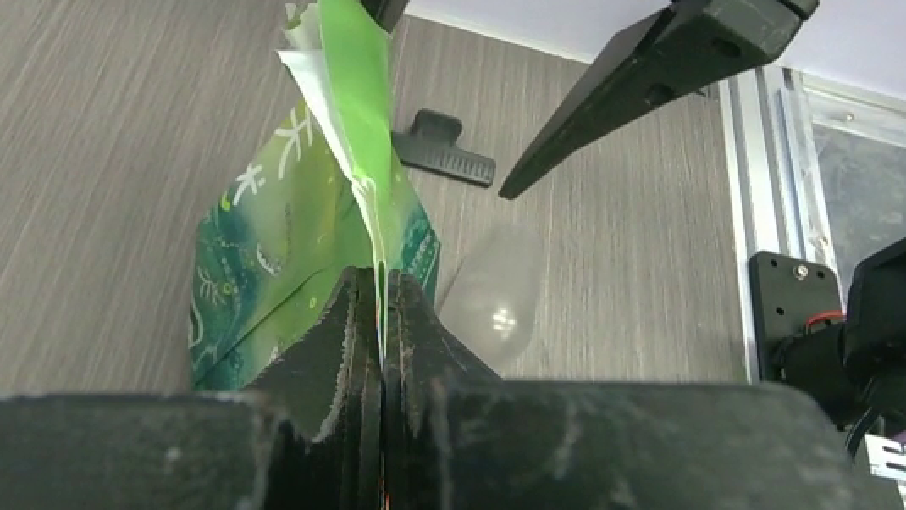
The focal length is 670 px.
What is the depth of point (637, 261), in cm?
50.2
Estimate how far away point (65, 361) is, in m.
0.39
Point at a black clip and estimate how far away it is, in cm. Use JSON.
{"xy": [429, 146], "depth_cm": 50.2}
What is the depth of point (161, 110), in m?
0.48
